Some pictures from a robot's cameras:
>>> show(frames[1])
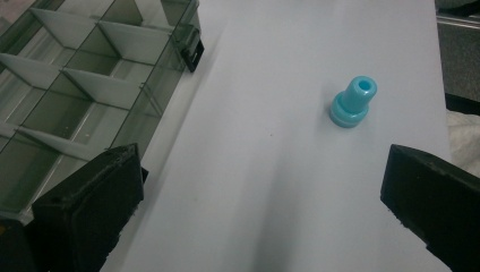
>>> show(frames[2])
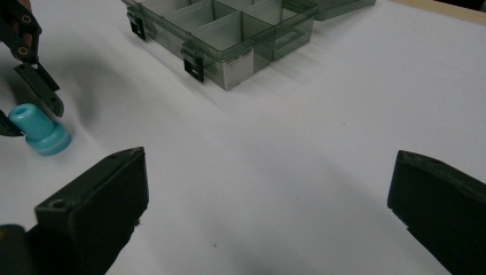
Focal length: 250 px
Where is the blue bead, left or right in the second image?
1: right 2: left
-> 2: left
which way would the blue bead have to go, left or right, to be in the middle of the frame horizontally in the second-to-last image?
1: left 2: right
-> 1: left
